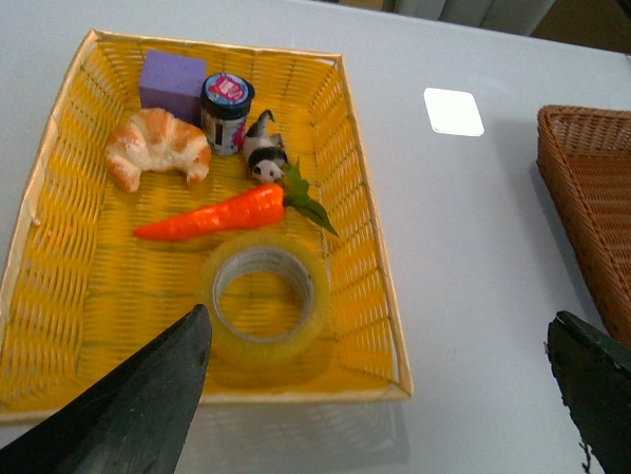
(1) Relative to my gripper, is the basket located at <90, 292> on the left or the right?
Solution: left
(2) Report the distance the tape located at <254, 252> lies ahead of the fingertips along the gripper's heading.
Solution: 22.9cm
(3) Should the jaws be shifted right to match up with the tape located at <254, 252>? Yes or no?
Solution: no
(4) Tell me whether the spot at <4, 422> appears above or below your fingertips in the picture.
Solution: below
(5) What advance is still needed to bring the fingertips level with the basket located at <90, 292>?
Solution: 20.1cm
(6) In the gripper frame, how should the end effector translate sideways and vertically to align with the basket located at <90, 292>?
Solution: 21.5cm left and 14.7cm down
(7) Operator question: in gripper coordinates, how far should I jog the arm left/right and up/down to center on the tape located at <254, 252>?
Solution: 7.9cm left and 12.5cm down
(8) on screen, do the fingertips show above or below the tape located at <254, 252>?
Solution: below
